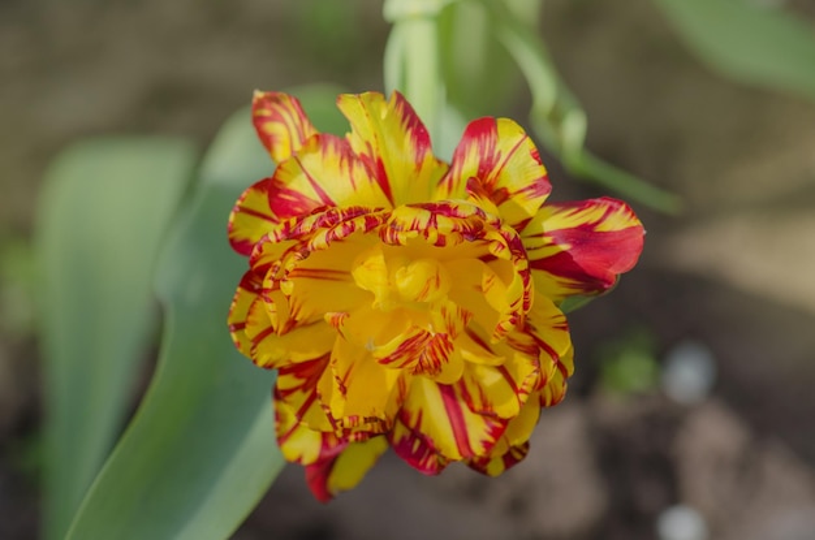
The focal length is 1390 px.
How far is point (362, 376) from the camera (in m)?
0.296
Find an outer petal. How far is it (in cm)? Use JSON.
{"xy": [323, 180], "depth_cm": 29.1}
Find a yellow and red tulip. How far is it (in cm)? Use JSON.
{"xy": [413, 288], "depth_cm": 28.8}
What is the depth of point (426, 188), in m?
0.295
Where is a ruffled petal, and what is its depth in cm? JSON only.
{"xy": [582, 246], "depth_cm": 29.1}
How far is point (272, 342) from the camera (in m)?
0.295
